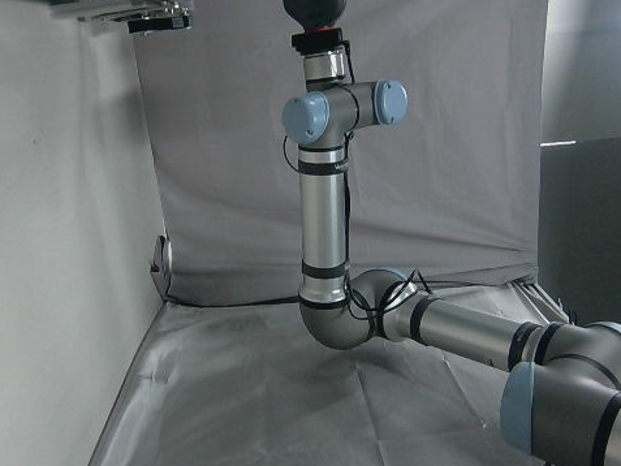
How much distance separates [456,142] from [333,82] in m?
0.50

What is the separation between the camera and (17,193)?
76.5 centimetres

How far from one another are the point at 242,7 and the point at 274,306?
27.73 inches

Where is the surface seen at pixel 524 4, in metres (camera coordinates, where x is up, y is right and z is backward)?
(0.507, 0.472, -1.352)

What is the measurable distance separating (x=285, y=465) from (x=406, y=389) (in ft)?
0.94

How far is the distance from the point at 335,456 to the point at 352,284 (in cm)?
31.3

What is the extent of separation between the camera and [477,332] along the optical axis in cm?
101.1

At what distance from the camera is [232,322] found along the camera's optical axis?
54.46 inches

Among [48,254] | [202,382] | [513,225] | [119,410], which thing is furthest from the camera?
[513,225]

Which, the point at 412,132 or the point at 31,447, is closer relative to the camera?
the point at 31,447

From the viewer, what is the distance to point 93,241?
1.01m

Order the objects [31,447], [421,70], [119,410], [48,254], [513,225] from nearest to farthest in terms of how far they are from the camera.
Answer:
[31,447], [48,254], [119,410], [421,70], [513,225]

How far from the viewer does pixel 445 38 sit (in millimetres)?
1366

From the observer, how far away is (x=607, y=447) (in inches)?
26.66

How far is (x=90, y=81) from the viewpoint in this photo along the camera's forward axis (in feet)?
3.48

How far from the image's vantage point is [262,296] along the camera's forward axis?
4.979 ft

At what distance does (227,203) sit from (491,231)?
0.66 metres

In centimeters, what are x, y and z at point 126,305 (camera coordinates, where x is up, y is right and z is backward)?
(-14.2, -36.2, -116.7)

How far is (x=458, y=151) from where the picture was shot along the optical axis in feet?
4.75

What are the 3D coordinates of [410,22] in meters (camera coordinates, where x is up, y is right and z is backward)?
(0.471, 0.224, -1.354)

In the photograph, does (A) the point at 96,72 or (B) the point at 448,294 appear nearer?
(A) the point at 96,72

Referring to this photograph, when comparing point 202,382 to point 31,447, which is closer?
point 31,447

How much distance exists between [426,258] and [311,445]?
2.170ft
